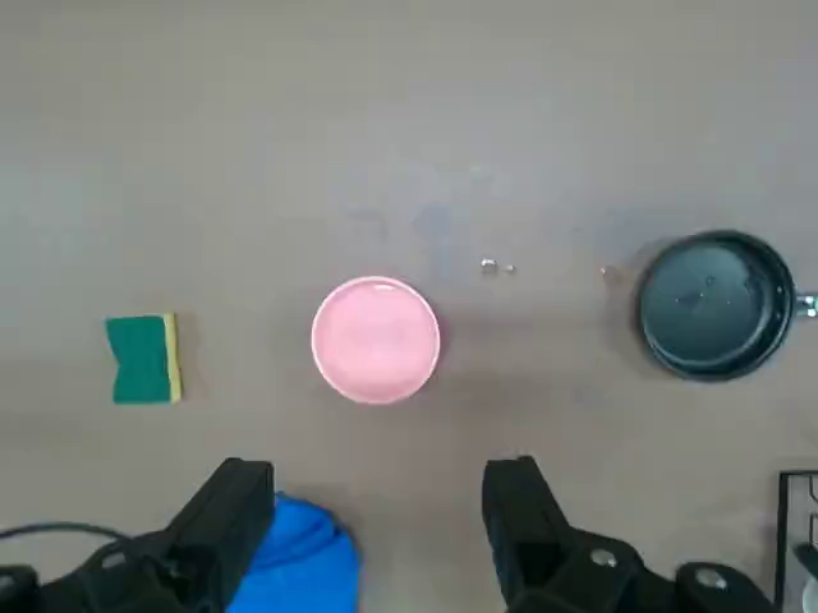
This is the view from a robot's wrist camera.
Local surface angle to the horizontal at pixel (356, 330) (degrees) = 9
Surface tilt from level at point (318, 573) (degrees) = 14
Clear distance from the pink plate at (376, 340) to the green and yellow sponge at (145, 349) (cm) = 17
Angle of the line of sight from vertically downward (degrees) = 8
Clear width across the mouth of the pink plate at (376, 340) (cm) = 12
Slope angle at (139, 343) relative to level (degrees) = 3
